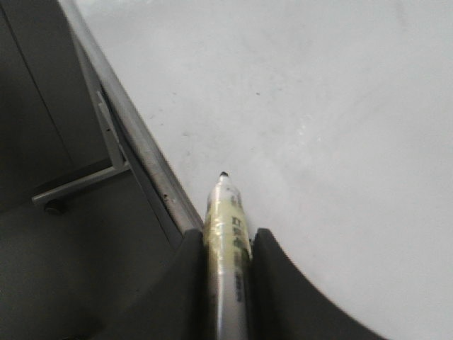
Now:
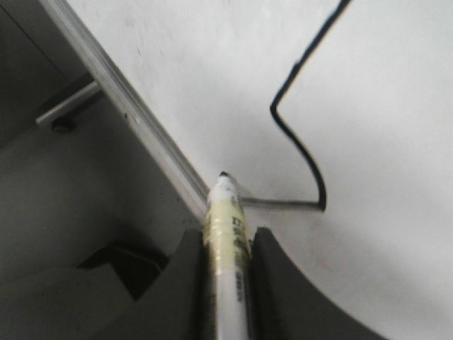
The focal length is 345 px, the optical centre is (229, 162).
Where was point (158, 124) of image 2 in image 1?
[190, 206]
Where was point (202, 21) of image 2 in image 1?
[241, 142]
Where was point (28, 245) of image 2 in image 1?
out of view
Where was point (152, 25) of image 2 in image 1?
[203, 138]
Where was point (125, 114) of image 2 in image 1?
[165, 194]
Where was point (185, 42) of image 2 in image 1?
[226, 153]
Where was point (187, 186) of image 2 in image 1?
hidden
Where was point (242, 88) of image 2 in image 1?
[262, 189]
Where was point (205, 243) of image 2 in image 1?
on the gripper
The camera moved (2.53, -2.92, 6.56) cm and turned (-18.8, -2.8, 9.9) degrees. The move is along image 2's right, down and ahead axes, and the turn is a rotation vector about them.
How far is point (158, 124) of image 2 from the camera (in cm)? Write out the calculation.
Same point in image 1: (190, 206)
Lens distortion: small
Without the rotation = (190, 206) rotated by (18.8, 2.8, -9.9) degrees = (205, 97)
Parallax in x = 205 - 158 = 47 px
Pixels from centre = 205 - 229 = -24 px
Depth = (focal length · move right - pixels from centre · move ahead) / parallax = (345 · 2.53 - (-24) · 6.56) / 47 = (872.85 - (-157.44)) / 47 = 1030.29 / 47 = 21.9 cm
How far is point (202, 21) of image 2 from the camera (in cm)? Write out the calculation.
Same point in image 1: (241, 142)
Lens distortion: small
Without the rotation = (241, 142) rotated by (18.8, 2.8, -9.9) degrees = (245, 19)
Parallax in x = 245 - 202 = 43 px
Pixels from centre = 245 - 229 = 16 px
Depth = (focal length · move right - pixels from centre · move ahead) / parallax = (345 · 2.53 - 16 · 6.56) / 43 = (872.85 - 104.96) / 43 = 767.89 / 43 = 17.9 cm
